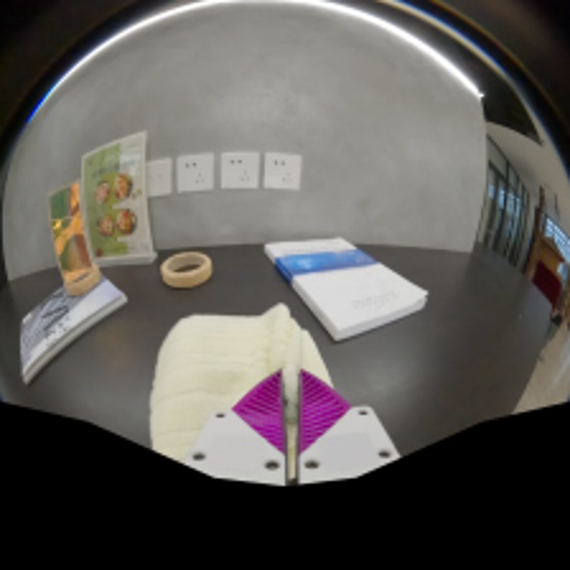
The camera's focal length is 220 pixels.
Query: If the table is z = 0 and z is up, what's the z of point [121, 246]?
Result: About 45 mm
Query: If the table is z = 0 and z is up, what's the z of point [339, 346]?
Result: About 0 mm
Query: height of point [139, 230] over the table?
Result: About 79 mm
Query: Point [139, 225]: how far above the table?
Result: About 89 mm
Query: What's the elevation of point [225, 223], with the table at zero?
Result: About 60 mm
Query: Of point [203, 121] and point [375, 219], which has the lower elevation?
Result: Point [375, 219]
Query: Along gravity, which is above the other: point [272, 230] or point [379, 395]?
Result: Point [272, 230]
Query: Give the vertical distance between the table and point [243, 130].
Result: About 290 mm
